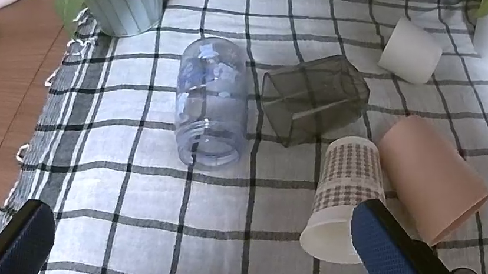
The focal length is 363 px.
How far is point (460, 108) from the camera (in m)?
0.355
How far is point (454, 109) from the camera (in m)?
0.354
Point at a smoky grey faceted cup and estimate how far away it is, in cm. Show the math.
Location: (316, 97)
Edges: (306, 61), (322, 135)
Size in pixels = sqrt((322 - 306)**2 + (135 - 61)**2) = 76 px
Physical size ~ 7.4 cm
Depth = focal length * physical size / size in pixels = 363 * 7.4 / 76 = 35.3 cm
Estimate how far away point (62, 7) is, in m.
0.355
